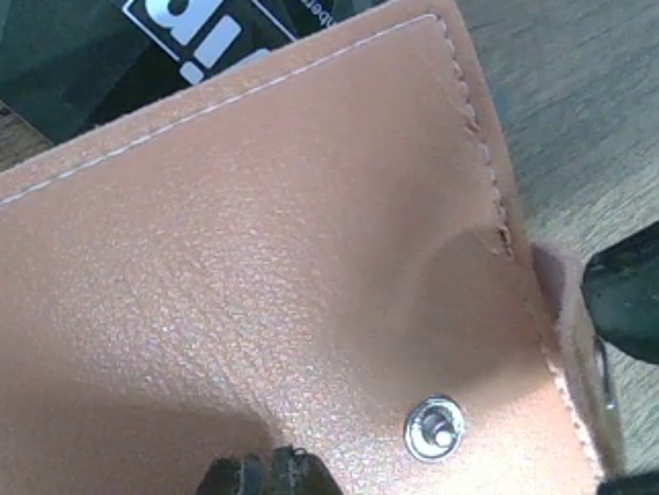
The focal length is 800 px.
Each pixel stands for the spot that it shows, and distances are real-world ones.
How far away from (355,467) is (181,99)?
0.050m

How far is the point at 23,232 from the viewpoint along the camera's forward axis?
0.083 meters

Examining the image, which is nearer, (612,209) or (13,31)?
(13,31)

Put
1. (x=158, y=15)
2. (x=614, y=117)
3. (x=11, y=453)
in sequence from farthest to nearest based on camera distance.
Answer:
(x=614, y=117) > (x=158, y=15) > (x=11, y=453)

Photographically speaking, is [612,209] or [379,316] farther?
[612,209]

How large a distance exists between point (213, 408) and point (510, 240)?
45 millimetres

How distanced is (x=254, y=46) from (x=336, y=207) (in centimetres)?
3.0

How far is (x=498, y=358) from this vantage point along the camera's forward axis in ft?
0.355

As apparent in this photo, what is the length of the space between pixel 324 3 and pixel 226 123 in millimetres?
36

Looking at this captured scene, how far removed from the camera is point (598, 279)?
0.100 metres

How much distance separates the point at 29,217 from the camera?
3.27 inches

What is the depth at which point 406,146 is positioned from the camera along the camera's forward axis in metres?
0.101

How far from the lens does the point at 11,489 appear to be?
85 mm

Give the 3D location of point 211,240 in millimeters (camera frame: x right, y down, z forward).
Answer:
(-14, -1, 91)

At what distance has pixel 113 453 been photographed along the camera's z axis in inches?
3.49

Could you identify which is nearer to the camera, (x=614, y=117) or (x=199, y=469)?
(x=199, y=469)

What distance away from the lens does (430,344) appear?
0.104 m

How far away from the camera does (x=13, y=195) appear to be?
0.083 metres

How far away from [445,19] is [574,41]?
4.9 centimetres

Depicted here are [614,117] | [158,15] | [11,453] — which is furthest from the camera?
[614,117]

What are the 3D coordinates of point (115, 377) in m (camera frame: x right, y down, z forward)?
(-0.024, 0.014, 0.088)

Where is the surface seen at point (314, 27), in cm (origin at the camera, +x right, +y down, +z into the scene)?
(-0.2, -3.2, 11.7)

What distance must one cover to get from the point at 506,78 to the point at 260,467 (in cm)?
7.9
